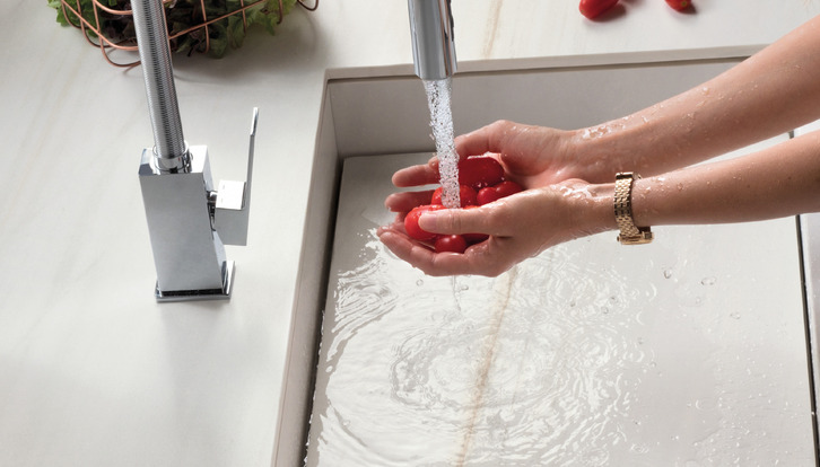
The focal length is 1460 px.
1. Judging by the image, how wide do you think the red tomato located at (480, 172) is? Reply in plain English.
In reality, the red tomato located at (480, 172) is 28 millimetres wide.
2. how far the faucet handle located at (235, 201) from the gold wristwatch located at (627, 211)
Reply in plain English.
Straight-line distance, the faucet handle located at (235, 201) to the gold wristwatch located at (627, 211): 296 millimetres.
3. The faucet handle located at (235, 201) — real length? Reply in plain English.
From one end to the other, the faucet handle located at (235, 201) is roughly 103 millimetres.
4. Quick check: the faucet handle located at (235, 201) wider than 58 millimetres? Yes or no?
No.
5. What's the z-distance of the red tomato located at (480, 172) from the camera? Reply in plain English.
The distance from the camera to the red tomato located at (480, 172) comes out to 1236 millimetres.
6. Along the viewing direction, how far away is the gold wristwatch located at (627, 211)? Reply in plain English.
Seen from the camera, the gold wristwatch located at (627, 211) lies at a depth of 1112 millimetres.
